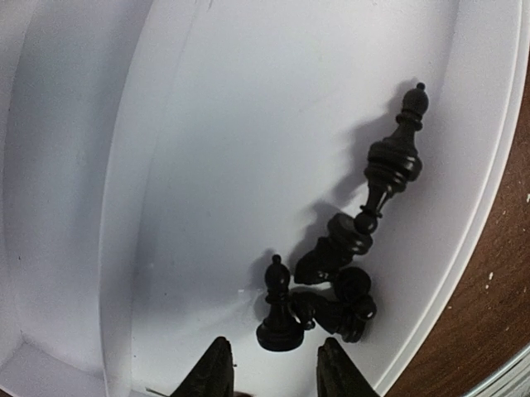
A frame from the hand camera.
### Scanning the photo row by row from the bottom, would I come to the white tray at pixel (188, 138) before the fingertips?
No.

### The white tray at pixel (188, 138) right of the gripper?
no

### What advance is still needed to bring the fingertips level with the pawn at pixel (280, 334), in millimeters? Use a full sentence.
Along where the gripper points, the separation between its tips and the pawn at pixel (280, 334) is 9 mm.

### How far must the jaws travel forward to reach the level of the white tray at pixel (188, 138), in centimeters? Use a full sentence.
The approach-axis offset between the TCP and the white tray at pixel (188, 138) is 3.0 cm.

